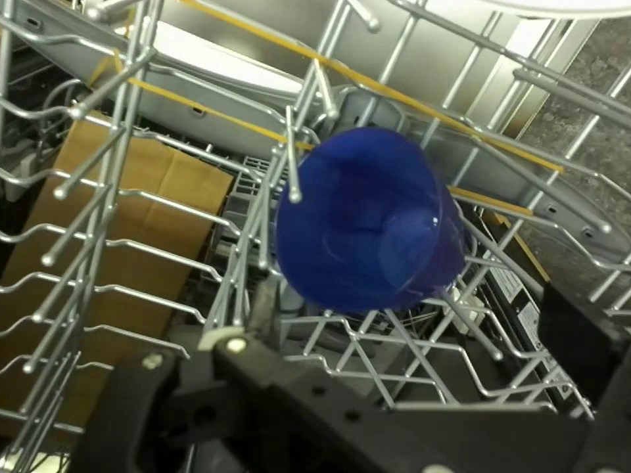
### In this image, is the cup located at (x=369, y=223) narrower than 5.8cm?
No

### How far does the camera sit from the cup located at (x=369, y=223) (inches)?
8.7in, roughly.

